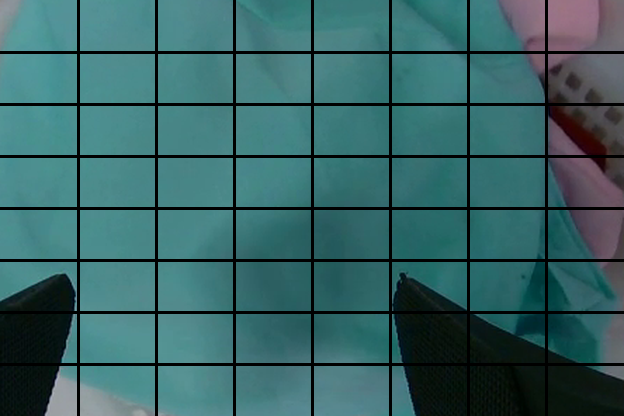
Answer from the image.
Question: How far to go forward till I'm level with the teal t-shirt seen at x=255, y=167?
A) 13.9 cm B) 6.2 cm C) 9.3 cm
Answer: B

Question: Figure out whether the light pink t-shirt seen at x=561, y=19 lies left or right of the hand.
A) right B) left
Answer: A

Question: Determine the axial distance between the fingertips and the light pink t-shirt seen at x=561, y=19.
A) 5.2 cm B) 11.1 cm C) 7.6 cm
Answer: B

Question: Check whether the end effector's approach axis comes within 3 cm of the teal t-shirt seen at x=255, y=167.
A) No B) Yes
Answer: B

